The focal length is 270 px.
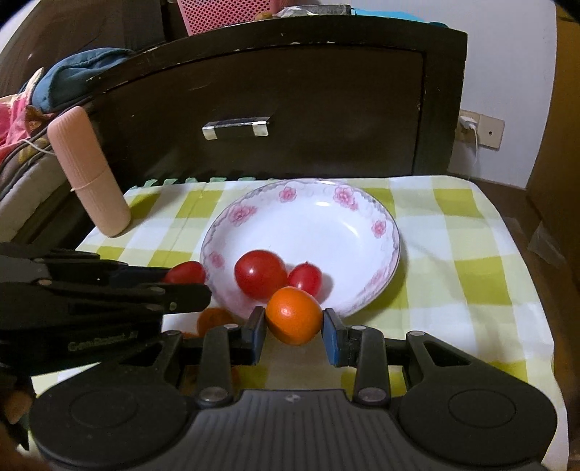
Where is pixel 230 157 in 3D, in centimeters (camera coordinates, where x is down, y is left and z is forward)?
(-13.5, 8.7, 36.0)

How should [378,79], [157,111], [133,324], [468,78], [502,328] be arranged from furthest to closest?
[468,78]
[157,111]
[378,79]
[502,328]
[133,324]

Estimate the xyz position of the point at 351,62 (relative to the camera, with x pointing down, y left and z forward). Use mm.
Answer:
(-207, -65, 237)

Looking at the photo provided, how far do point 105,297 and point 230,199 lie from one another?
0.278m

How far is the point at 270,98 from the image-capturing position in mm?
289

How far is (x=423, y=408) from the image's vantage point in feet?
0.160

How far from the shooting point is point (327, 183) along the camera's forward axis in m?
0.296

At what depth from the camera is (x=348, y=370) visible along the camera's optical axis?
19.0 centimetres

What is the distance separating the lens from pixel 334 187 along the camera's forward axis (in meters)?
0.293

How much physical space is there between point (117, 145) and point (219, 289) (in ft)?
1.195

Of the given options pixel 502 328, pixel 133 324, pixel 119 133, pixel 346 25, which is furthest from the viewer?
pixel 119 133

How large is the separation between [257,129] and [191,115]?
0.342 ft

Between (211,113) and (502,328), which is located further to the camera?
(211,113)

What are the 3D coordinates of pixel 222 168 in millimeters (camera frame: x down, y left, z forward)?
(-124, 102, 377)

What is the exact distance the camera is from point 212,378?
0.065 m

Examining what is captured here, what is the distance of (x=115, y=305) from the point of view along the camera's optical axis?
86 mm

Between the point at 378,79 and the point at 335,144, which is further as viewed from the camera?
the point at 335,144

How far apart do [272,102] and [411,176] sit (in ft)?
0.659

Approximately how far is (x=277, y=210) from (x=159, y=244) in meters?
0.153

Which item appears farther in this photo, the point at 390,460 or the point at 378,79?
the point at 378,79

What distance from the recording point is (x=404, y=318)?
8.28 inches

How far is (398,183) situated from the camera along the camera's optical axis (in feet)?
1.050

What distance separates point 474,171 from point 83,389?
88.9 cm
